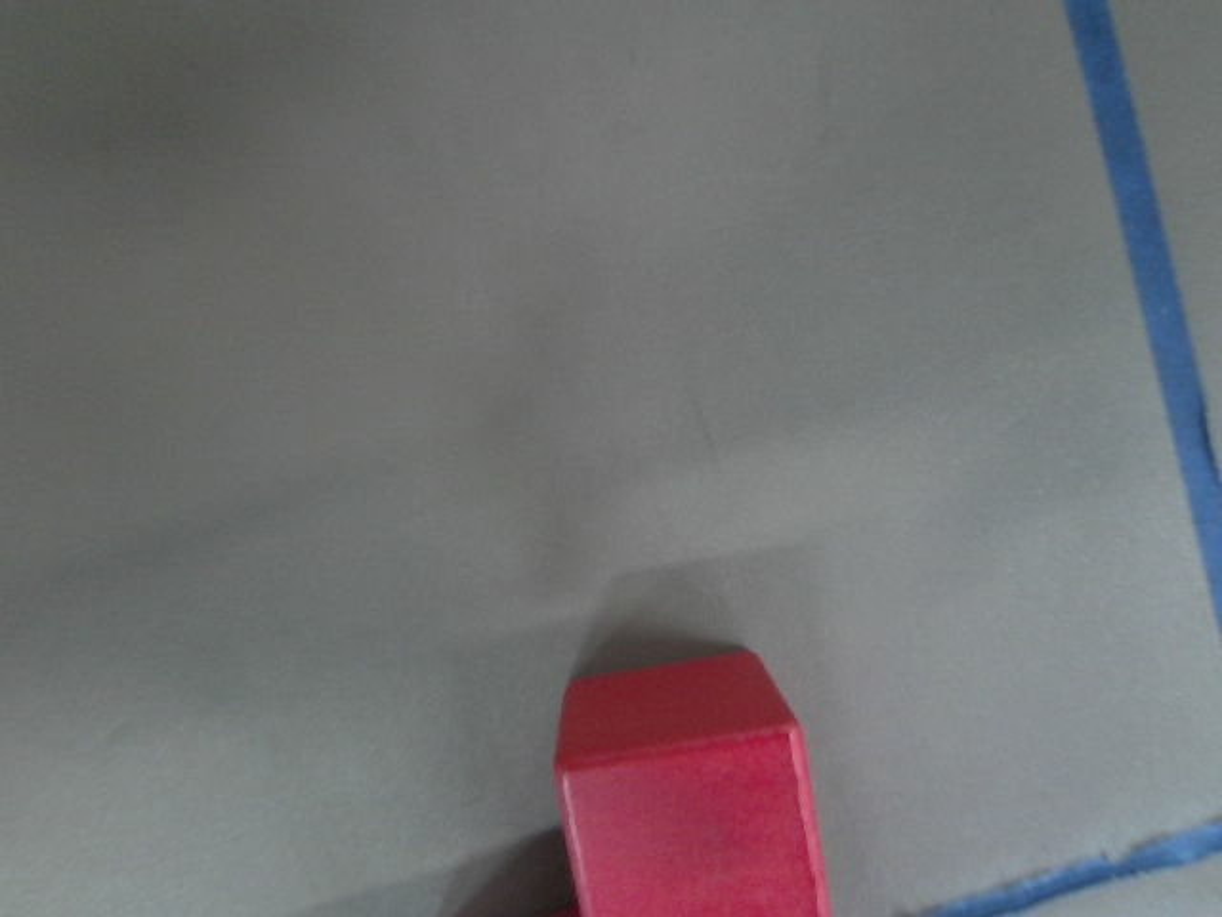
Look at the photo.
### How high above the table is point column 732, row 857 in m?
About 0.057m

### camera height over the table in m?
About 0.220m

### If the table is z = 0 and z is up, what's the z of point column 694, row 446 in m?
About 0.000m

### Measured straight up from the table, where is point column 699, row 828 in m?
About 0.057m

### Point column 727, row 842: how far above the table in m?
About 0.057m

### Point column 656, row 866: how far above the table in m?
About 0.057m

